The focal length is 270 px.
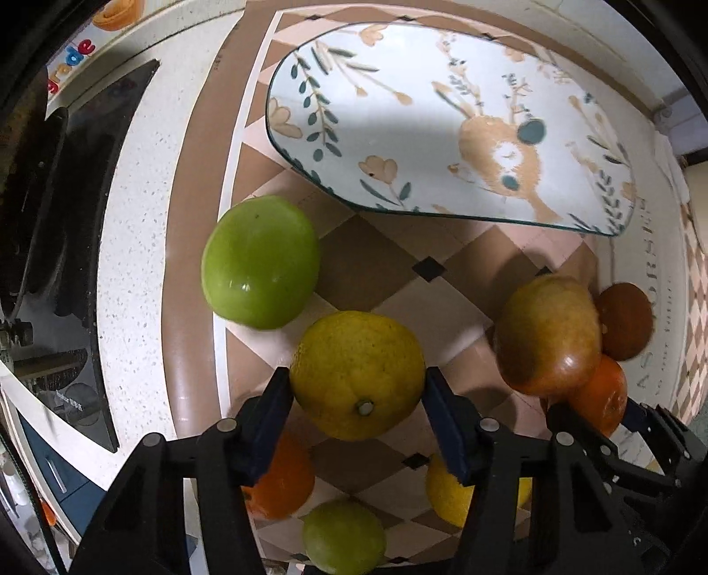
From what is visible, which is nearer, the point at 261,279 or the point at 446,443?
the point at 446,443

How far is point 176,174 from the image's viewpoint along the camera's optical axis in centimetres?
14.6

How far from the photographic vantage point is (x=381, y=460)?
0.488 feet

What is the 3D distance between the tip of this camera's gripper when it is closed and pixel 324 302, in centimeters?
4.1

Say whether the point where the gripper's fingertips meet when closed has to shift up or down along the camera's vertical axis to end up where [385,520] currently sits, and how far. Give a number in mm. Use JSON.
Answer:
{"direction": "down", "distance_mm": 128}

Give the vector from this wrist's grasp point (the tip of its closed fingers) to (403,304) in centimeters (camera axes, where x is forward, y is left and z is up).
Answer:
(1.6, -2.6, 3.2)

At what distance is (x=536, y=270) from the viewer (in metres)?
0.146

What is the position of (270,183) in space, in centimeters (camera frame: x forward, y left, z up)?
(14.6, 5.1, 6.9)

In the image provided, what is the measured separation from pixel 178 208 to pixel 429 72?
19.8cm

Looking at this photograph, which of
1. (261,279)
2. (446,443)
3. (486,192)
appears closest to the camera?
(446,443)

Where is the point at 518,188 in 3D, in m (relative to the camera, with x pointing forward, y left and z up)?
(0.136, -0.101, 0.069)

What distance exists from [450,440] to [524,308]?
7.1cm

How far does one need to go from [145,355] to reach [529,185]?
28.5 cm

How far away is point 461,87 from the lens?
0.136 metres

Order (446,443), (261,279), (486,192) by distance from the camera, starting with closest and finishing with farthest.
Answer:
(446,443), (261,279), (486,192)

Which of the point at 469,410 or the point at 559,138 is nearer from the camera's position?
the point at 469,410

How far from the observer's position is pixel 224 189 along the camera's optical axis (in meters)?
0.146

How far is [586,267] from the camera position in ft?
0.477

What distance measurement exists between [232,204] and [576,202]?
0.230 metres

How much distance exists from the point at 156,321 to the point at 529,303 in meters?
0.220

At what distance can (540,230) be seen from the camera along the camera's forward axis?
14.5 centimetres

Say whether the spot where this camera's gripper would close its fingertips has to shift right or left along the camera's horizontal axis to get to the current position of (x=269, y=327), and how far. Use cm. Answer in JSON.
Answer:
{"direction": "left", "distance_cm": 3.8}

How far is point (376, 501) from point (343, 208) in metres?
0.192

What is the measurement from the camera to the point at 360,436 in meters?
0.098

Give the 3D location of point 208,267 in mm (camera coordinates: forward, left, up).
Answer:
(102, 62, 14)

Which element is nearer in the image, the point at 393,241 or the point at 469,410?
the point at 469,410

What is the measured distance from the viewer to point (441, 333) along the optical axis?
147 millimetres
